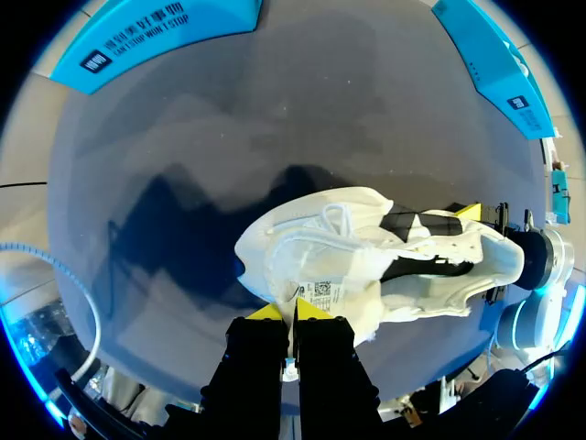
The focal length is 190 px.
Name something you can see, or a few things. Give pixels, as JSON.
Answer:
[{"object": "shoe", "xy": [367, 256]}, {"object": "tongue", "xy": [320, 290]}]

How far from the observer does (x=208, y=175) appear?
0.183m

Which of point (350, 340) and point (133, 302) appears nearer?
point (350, 340)

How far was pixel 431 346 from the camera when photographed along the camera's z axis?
8.84 inches

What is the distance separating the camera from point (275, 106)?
17.5cm

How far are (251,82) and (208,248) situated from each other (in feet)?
0.623

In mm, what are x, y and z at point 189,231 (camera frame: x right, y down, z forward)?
(-110, 7, 189)

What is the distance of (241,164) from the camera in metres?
0.182

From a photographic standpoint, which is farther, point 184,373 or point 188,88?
point 184,373

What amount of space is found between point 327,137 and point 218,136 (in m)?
0.113

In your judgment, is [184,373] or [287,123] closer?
[287,123]

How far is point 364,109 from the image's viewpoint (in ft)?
0.581

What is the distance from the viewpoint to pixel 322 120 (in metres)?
0.178

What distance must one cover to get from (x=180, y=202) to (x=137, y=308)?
186 millimetres

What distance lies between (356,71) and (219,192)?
0.216 metres

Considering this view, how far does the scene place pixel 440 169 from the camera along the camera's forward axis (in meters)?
0.186

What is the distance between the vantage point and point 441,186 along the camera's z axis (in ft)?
0.621

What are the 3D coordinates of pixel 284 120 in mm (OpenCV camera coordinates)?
(-7, -106, 178)
